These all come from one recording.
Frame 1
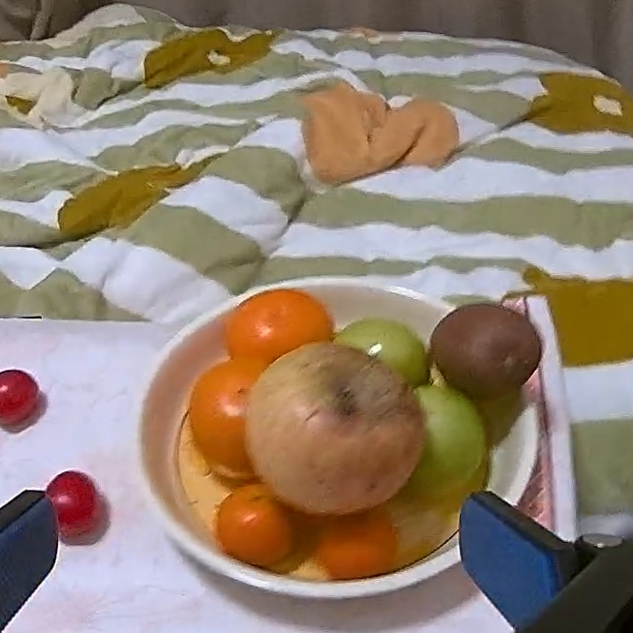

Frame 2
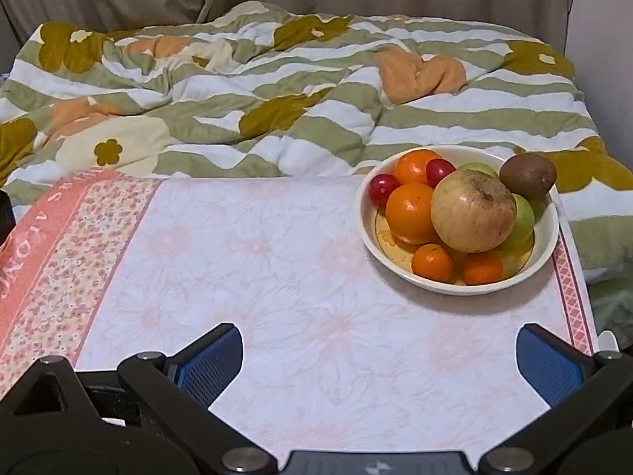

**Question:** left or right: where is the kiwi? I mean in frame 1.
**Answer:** right

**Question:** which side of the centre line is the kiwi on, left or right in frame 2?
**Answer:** right

